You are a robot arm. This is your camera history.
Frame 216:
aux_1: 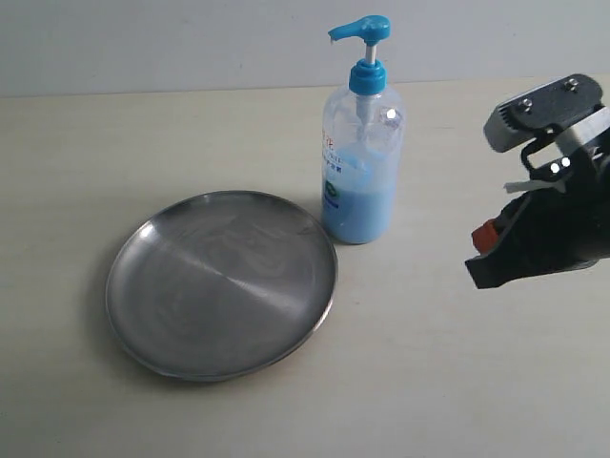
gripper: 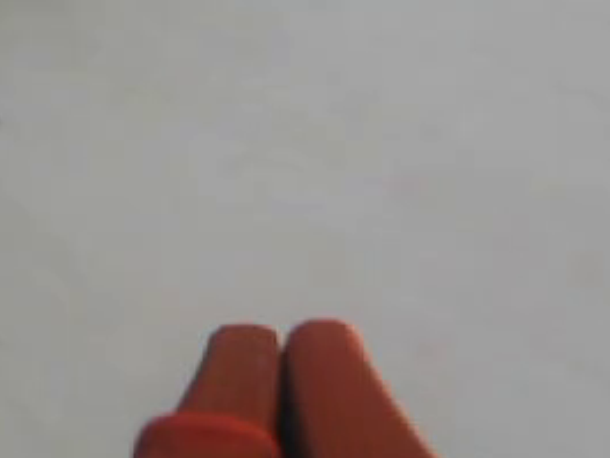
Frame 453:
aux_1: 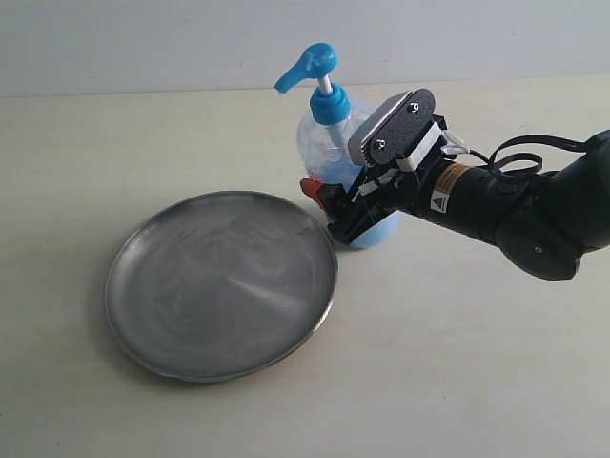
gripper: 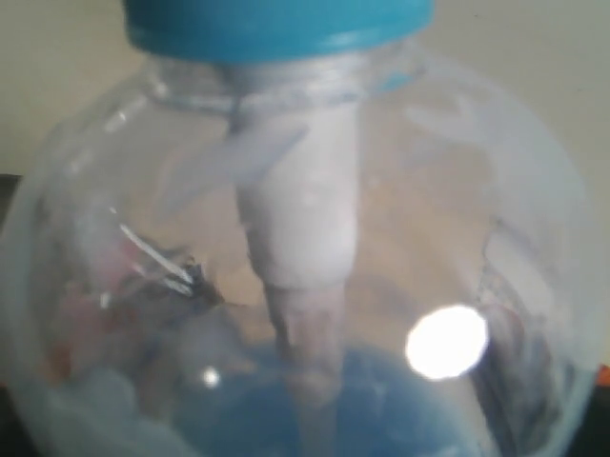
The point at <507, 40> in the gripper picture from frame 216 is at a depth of 249 millimeters.
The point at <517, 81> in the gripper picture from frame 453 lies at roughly 346 millimeters from the camera.
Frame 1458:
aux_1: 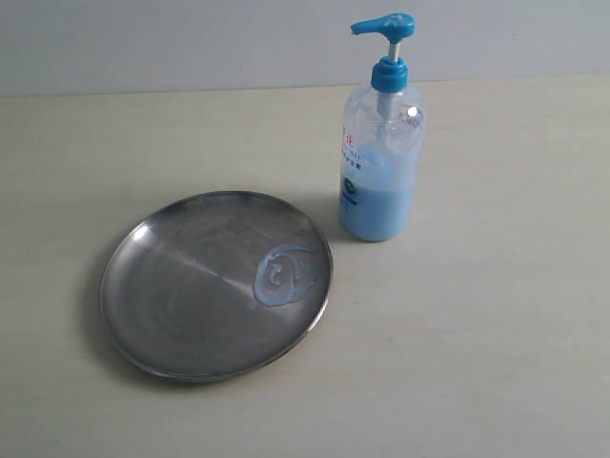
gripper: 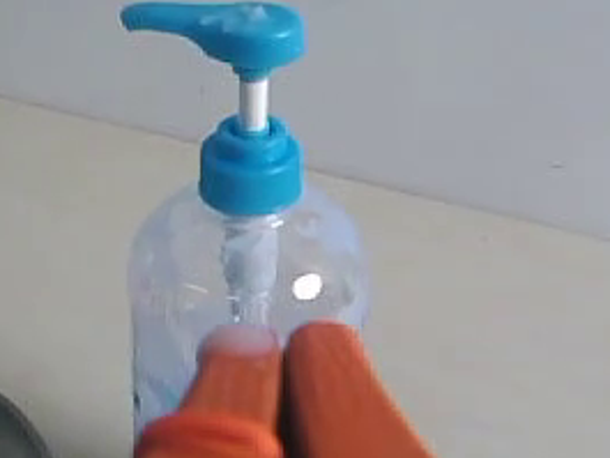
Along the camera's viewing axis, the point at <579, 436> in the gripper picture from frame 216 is 233 millimeters out.
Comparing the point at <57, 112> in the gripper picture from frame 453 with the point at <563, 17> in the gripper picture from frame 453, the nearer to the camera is the point at <563, 17> in the gripper picture from frame 453.
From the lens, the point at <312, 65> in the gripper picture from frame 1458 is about 692 millimeters away.
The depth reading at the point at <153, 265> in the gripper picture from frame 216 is 240 millimeters.
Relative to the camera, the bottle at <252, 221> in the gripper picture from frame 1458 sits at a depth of 360 millimeters.
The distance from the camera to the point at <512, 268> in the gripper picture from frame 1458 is 653 millimeters.
